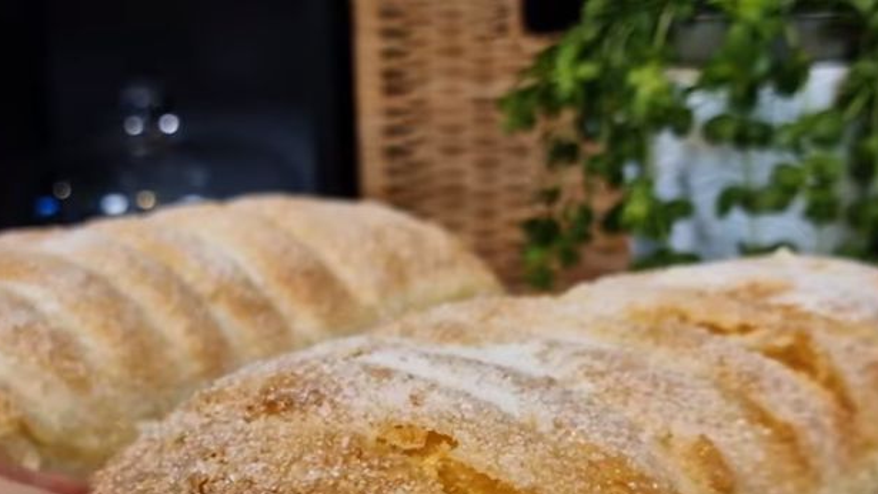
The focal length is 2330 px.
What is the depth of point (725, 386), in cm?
97.2
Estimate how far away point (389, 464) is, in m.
0.868
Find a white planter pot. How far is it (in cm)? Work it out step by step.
Pixel: (737, 169)
Edge pixels: (646, 254), (833, 62)
Span in the image = sqrt((833 - 646)^2 + (254 - 62)^2) = 268 px
Physical span: about 15.4 cm
Distance = focal length * physical span / span in the image = 2330 * 15.4 / 268 = 133.9 cm
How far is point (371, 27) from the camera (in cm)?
156.0
